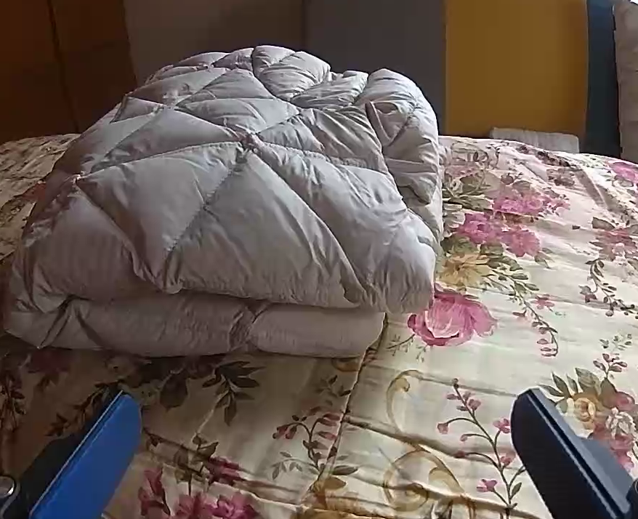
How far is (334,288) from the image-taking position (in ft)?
0.810

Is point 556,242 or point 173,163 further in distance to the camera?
point 556,242

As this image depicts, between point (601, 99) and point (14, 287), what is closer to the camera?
point (14, 287)

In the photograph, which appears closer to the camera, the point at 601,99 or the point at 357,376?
the point at 357,376

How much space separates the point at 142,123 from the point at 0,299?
21.9cm

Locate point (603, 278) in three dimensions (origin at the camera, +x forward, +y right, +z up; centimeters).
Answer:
(32.6, 24.3, -1.5)

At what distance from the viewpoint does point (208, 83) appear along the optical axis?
36.7 centimetres

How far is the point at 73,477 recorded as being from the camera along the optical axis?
0.072 metres

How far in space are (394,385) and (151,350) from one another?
0.155 metres

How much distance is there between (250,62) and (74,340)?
304 millimetres

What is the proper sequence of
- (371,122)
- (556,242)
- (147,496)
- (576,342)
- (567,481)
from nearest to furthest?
(567,481) < (147,496) < (576,342) < (371,122) < (556,242)

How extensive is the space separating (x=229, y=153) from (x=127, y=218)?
75mm

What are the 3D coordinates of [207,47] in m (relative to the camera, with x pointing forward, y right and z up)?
(1.489, -0.414, 0.787)

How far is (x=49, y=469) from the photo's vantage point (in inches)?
2.77

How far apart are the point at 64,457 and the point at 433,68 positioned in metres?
1.180

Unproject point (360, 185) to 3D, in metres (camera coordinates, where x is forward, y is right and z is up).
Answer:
(0.270, 0.025, 0.045)

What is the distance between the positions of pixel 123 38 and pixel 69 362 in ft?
5.422

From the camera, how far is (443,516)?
18.6cm

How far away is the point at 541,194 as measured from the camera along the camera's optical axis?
44.4 centimetres

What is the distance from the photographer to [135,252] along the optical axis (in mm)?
228

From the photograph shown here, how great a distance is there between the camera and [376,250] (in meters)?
0.251

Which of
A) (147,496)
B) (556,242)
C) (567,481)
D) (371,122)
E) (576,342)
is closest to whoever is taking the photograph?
(567,481)

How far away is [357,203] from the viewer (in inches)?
10.24
